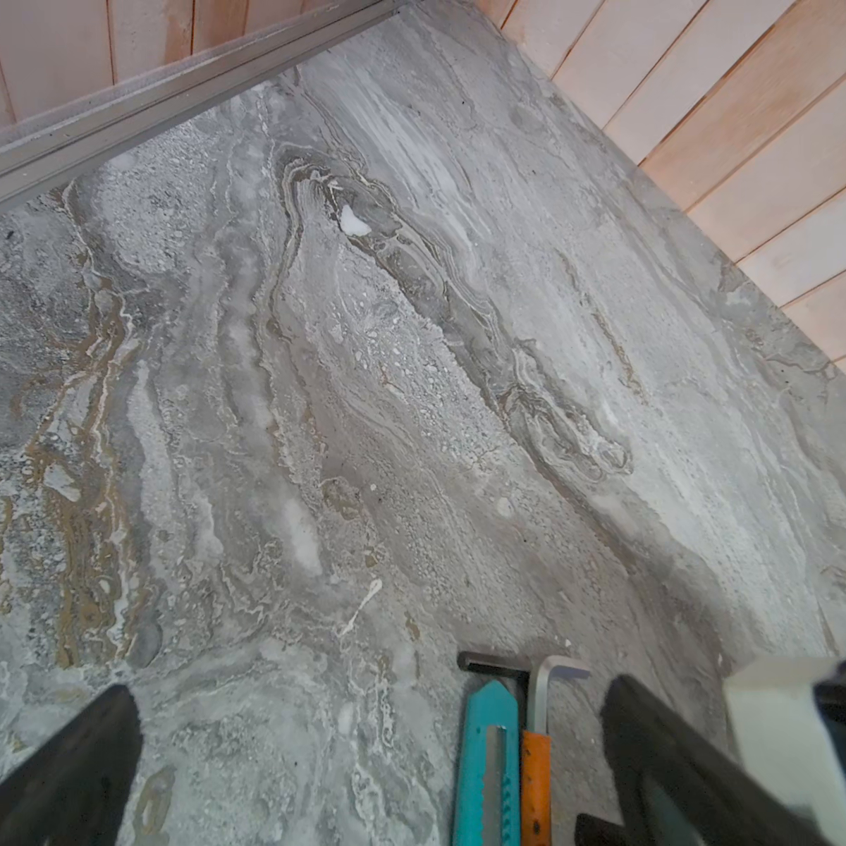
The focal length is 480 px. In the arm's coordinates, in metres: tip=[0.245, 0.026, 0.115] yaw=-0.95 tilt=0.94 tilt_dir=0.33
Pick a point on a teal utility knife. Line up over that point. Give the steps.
Teal utility knife: pixel (488, 765)
Where the gripper would land: (264, 687)
Offset right in the image ≈ 0.094 m
Offset up in the image ≈ -0.029 m
Image right, in the arm's axes = (cos(yaw), sin(yaw)) = (cos(-0.95), sin(-0.95)) = (0.582, -0.813)
Image up, in the arm's axes = (-sin(yaw), cos(yaw)) = (0.813, 0.582)
Move = offset right · image right + offset up · image up = 0.094 · (0.582, -0.813) + (-0.029) · (0.813, 0.582) = (0.031, -0.093) m
New position = tip + move = (0.245, 0.026) + (0.031, -0.093) = (0.276, -0.067) m
Distance to move = √(0.031² + (-0.093)²) = 0.098 m
Lined up before the move (within 0.02 m)? 0.098 ≥ 0.02, so no
